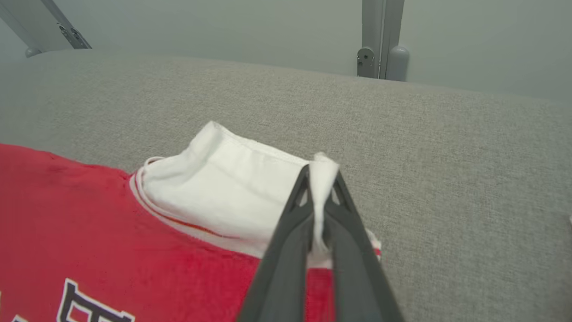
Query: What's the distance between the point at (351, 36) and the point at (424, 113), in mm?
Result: A string stretched from the point at (351, 36) to the point at (424, 113) would measure 356 mm.
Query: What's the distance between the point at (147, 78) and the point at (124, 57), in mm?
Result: A string stretched from the point at (147, 78) to the point at (124, 57) would measure 95 mm.
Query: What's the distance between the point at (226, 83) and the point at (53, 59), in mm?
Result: A string stretched from the point at (226, 83) to the point at (53, 59) would measure 341 mm.
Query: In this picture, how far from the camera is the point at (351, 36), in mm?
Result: The point at (351, 36) lies at roughly 528 mm from the camera.
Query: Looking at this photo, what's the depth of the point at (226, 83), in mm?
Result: The z-distance from the camera to the point at (226, 83) is 320 mm.
